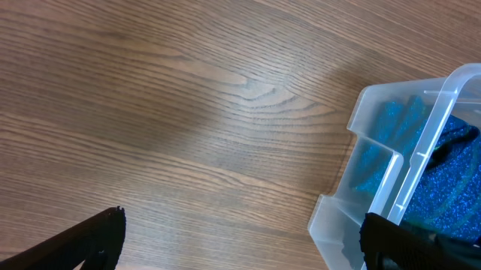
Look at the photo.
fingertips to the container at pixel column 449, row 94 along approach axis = 12.7 cm.
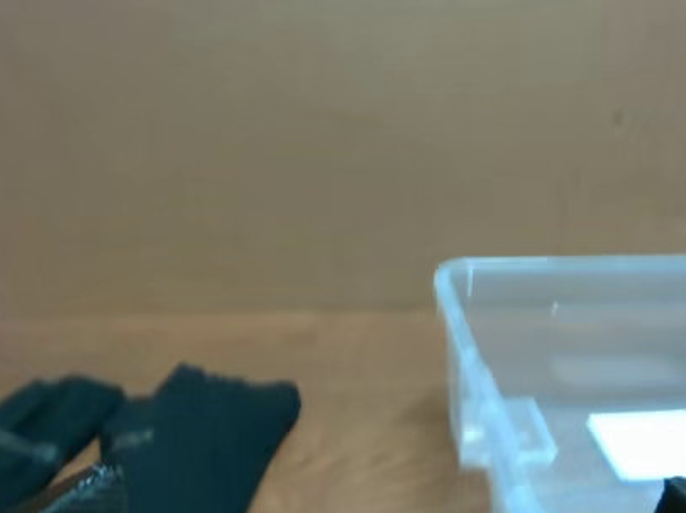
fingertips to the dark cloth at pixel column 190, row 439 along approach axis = 23.8 cm.
